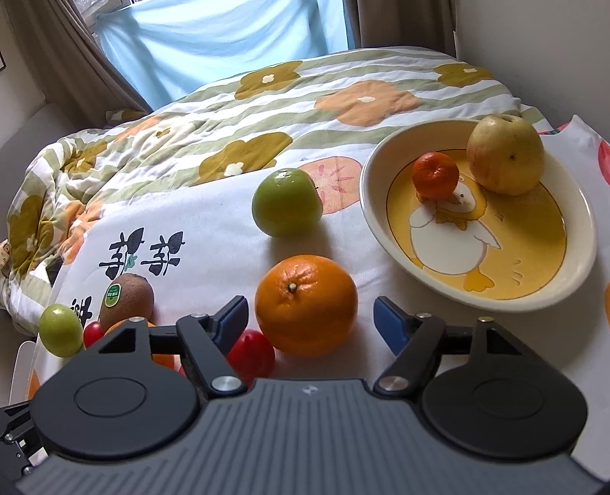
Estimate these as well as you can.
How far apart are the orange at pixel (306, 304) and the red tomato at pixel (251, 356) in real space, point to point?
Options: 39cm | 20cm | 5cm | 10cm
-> 5cm
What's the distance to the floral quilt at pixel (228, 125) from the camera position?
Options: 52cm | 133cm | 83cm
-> 83cm
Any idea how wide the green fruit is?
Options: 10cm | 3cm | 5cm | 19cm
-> 5cm
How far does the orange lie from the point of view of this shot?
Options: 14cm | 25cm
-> 14cm
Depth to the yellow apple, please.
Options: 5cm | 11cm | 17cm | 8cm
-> 17cm
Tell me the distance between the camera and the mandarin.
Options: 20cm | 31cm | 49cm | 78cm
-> 20cm
